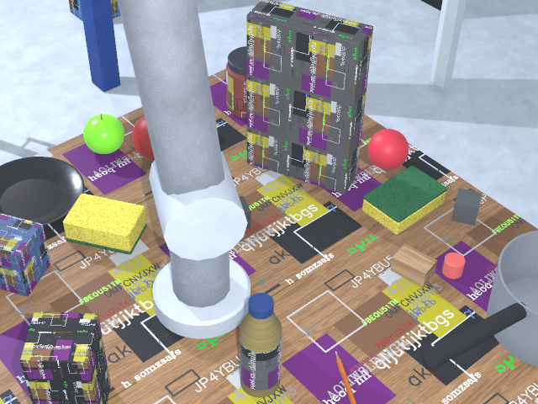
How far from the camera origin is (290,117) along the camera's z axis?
1.349 metres

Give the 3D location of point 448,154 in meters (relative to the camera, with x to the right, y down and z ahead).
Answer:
(0.502, -0.133, 2.465)

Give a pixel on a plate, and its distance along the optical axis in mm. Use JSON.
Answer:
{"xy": [39, 188], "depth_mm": 1393}

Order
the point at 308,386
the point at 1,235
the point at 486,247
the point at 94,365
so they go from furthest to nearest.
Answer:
the point at 486,247
the point at 1,235
the point at 308,386
the point at 94,365

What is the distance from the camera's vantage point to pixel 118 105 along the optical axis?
2.610 m

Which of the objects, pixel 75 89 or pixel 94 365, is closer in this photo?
pixel 94 365

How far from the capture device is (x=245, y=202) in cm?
132.8

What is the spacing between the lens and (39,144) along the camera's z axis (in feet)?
8.106

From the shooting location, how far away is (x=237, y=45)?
9.375ft

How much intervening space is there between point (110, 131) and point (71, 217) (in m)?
0.193

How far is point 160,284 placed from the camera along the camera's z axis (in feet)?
3.957

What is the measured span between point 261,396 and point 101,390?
0.654 ft

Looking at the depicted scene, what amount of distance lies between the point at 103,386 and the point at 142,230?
30.7cm

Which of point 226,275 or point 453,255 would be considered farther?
point 453,255

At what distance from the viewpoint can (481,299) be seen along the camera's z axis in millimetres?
1242

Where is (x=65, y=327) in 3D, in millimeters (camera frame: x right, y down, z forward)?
(-235, 145, 1015)

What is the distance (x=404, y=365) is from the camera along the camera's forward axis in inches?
45.47

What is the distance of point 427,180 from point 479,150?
1159 millimetres
